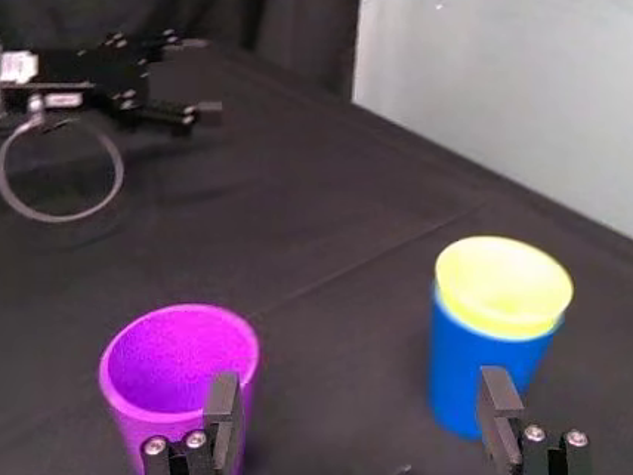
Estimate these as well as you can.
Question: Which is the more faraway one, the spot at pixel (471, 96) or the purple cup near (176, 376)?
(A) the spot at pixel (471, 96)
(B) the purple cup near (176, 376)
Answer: A

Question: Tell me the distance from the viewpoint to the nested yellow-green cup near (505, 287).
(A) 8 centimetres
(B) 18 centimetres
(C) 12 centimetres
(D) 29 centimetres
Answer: D

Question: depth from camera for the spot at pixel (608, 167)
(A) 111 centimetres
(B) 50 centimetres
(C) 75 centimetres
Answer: C

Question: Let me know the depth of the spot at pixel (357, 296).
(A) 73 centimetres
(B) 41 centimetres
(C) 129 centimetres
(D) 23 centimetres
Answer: B

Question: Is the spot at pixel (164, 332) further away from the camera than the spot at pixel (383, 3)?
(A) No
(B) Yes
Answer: A

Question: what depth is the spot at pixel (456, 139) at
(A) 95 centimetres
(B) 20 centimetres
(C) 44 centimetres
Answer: A

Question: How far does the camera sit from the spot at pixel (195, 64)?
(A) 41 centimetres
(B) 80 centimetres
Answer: B

